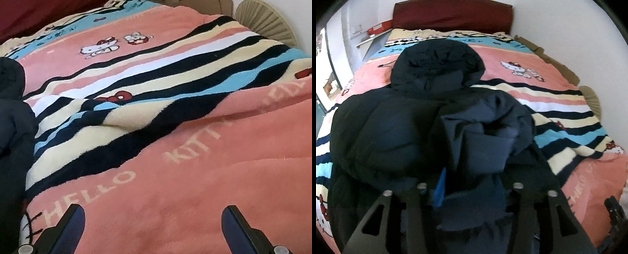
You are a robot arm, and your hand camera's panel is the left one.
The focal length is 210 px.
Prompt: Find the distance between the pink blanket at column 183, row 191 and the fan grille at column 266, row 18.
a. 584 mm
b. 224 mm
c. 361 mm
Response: a

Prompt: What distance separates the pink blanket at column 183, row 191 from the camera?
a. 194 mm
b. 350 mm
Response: a

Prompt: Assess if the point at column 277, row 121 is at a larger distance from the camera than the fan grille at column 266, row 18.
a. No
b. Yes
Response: a

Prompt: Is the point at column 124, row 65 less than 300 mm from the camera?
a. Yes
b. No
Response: b

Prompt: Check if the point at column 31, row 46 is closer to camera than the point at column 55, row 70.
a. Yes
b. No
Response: b

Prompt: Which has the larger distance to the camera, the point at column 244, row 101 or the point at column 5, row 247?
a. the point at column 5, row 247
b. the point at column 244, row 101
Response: b

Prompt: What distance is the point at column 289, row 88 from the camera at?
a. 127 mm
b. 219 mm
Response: b

